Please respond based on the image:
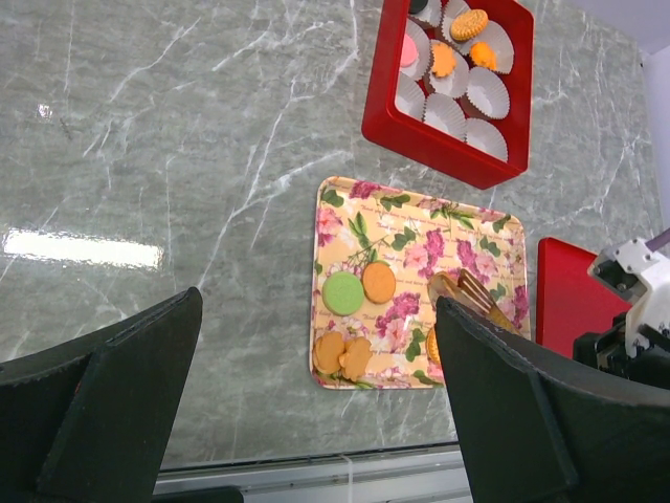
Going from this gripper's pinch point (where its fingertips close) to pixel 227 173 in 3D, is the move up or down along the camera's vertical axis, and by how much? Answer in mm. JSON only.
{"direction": "up", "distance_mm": 95}

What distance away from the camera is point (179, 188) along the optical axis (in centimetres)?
37.3

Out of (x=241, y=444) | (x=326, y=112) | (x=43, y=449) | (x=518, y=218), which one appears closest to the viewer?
(x=43, y=449)

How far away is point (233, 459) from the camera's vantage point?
0.354 meters

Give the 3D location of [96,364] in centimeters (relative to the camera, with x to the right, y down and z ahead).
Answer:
(-4.9, 2.3, 8.4)

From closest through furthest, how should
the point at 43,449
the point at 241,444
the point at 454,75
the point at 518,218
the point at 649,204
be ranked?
the point at 43,449 → the point at 241,444 → the point at 454,75 → the point at 518,218 → the point at 649,204

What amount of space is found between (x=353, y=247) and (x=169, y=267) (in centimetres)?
18.3

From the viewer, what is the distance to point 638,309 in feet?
0.930

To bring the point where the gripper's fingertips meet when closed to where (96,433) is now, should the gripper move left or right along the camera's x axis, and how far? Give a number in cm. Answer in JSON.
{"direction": "left", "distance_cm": 4.4}

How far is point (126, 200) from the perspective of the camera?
1.156 ft

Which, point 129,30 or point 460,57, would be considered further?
point 460,57

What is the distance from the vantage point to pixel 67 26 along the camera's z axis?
356 millimetres

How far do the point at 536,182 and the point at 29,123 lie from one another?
0.603 meters

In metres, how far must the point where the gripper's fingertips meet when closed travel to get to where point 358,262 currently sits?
0.288

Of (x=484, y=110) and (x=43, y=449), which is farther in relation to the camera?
(x=484, y=110)

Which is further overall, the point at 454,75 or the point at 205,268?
the point at 454,75

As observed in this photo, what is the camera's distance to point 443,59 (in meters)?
0.521

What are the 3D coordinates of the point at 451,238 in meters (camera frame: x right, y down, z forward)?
(0.143, -0.019, 0.496)

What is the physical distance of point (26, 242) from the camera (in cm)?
31.6

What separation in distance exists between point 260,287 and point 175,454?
15.6cm

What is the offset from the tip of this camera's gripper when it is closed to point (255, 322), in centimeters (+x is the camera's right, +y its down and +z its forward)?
(-6.6, 4.6, 23.3)

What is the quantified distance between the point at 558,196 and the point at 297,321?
17.79 inches

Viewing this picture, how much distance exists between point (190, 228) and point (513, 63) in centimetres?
48.8

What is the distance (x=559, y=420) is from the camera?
0.069 metres

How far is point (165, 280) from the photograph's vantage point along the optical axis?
0.355m

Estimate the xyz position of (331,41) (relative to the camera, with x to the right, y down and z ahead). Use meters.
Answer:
(-0.002, -0.249, 0.476)

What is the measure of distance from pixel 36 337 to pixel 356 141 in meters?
0.354
